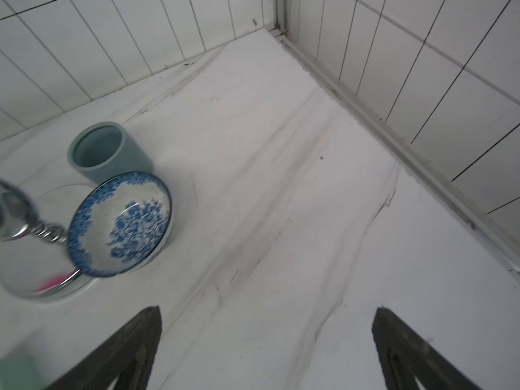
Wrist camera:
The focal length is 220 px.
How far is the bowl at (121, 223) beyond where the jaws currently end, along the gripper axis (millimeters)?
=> 188 millimeters.
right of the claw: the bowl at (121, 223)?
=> No.
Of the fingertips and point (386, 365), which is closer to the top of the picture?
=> The fingertips.
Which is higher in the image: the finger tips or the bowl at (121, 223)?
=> The bowl at (121, 223).
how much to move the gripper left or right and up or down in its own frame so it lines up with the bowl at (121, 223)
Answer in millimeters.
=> 206 millimeters to the left; 80 millimeters down.
